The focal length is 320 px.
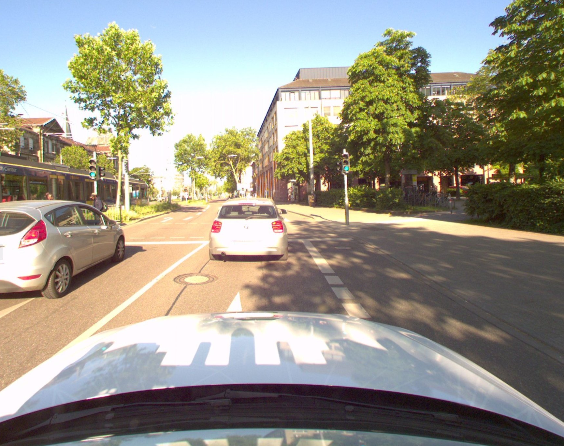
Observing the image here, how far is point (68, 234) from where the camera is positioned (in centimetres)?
472

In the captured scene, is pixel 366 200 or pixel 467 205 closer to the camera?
pixel 467 205

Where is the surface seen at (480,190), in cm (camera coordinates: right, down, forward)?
(745, -129, 1293)

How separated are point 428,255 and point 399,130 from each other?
46.5 ft

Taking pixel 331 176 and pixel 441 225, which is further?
pixel 331 176

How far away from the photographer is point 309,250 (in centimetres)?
853

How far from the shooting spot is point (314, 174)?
41077 millimetres

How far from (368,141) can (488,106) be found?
967 cm

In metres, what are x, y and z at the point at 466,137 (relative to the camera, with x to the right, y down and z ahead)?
(16.60, -7.78, 30.34)

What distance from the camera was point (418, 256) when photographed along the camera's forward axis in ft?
24.8

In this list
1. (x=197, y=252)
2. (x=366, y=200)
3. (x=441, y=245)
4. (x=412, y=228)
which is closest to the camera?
(x=197, y=252)

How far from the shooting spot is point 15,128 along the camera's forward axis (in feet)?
101

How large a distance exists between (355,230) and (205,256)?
23.9ft

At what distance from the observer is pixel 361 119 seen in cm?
2063

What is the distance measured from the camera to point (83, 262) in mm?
5281

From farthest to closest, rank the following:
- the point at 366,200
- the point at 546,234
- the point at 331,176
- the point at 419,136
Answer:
1. the point at 331,176
2. the point at 366,200
3. the point at 419,136
4. the point at 546,234

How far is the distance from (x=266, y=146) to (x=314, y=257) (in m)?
71.1

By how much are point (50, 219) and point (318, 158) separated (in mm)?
33134

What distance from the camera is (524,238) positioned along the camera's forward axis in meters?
9.55

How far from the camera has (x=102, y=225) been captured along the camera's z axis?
243 inches

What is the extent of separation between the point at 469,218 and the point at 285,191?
147 ft

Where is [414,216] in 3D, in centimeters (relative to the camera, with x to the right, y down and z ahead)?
(667, -39, 1714)

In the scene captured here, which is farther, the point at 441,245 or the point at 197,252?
the point at 441,245
